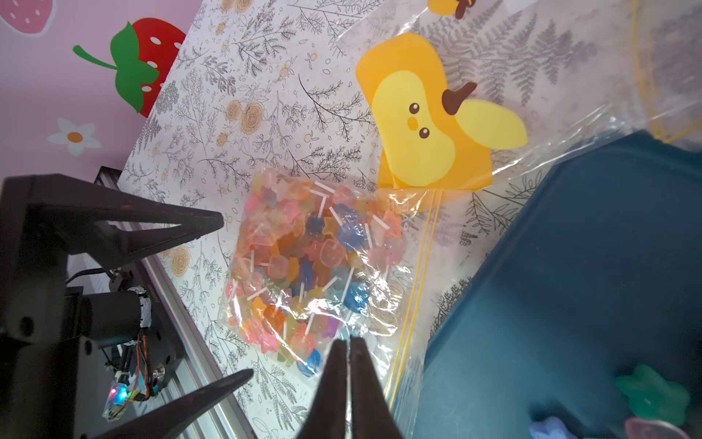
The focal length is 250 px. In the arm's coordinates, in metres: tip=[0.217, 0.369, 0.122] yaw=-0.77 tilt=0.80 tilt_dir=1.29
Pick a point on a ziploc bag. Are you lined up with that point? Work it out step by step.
Ziploc bag: at (327, 270)
Spot straight below the gripper: (410, 315)
Error right in the picture ≈ -0.069 m
Error up in the picture ≈ 0.032 m
Picture right, in the arm's axes = (cos(yaw), sin(yaw)) = (cos(-0.77), sin(-0.77)) = (0.718, -0.696)
Picture up, in the arm's axes = (-sin(yaw), cos(yaw)) = (0.696, 0.718)
Move = error right × picture right + error up × picture up = -0.069 × (0.718, -0.696) + 0.032 × (0.696, 0.718) = (-0.027, 0.071) m
Target = tip + move = (0.217, 0.369) + (-0.027, 0.071) = (0.190, 0.440) m
Distance to move = √((-0.027)² + 0.071²) = 0.076 m
Lined up (within 0.02 m)? 0.076 ≥ 0.02, so no
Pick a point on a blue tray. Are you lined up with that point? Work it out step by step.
Blue tray: at (581, 300)
Spot straight below the gripper: (410, 315)
Error right in the picture ≈ 0.103 m
Error up in the picture ≈ 0.015 m
Picture right, in the arm's axes = (cos(yaw), sin(yaw)) = (cos(-0.77), sin(-0.77)) = (0.718, -0.696)
Picture up, in the arm's axes = (-sin(yaw), cos(yaw)) = (0.696, 0.718)
Move = error right × picture right + error up × picture up = 0.103 × (0.718, -0.696) + 0.015 × (0.696, 0.718) = (0.084, -0.061) m
Target = tip + move = (0.217, 0.369) + (0.084, -0.061) = (0.301, 0.308) m
Distance to move = √(0.084² + (-0.061)²) = 0.104 m
Lined up (within 0.02 m)? 0.104 ≥ 0.02, so no
